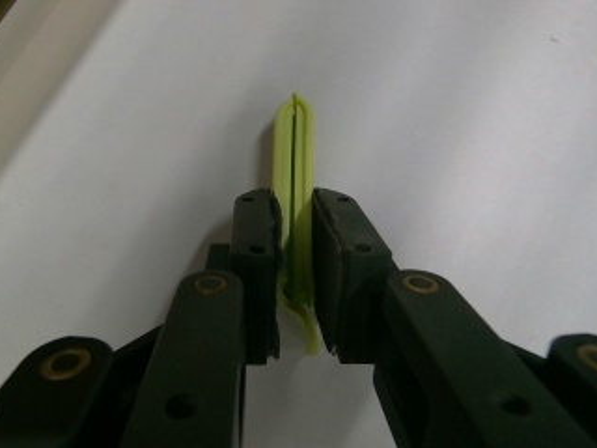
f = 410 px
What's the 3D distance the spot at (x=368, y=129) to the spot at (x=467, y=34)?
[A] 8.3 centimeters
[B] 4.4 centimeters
B

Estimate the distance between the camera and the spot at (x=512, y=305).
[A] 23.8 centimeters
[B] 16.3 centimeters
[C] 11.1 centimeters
C

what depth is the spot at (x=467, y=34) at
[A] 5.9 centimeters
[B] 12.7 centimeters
B

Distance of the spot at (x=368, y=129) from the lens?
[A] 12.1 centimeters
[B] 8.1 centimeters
A

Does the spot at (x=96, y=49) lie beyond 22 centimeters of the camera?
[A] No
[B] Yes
A

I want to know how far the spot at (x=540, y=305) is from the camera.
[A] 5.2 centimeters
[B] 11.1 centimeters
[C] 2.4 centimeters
B

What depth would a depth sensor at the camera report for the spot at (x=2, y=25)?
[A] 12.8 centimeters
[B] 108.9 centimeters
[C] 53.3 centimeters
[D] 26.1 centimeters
A

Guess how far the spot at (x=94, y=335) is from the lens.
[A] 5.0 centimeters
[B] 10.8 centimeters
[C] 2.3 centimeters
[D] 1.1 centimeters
B

